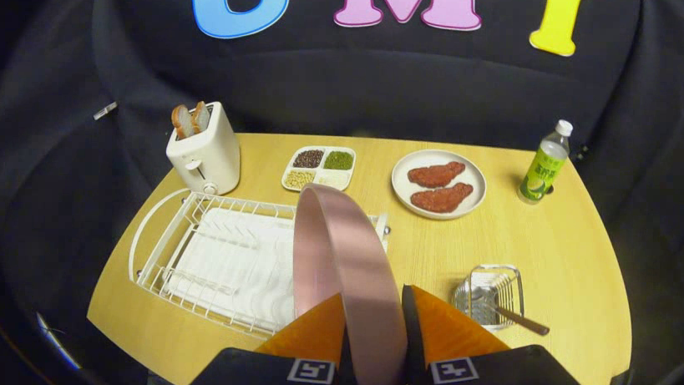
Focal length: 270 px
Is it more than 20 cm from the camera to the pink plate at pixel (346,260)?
No
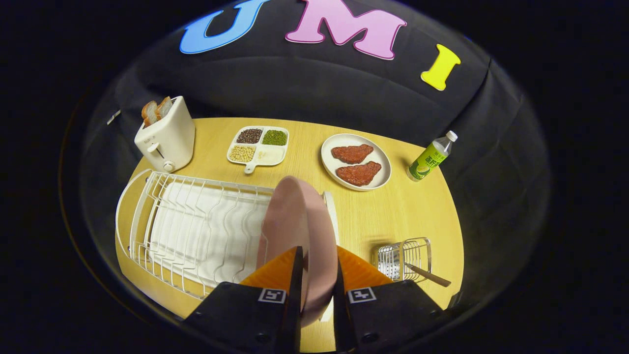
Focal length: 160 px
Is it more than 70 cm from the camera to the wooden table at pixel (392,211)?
No
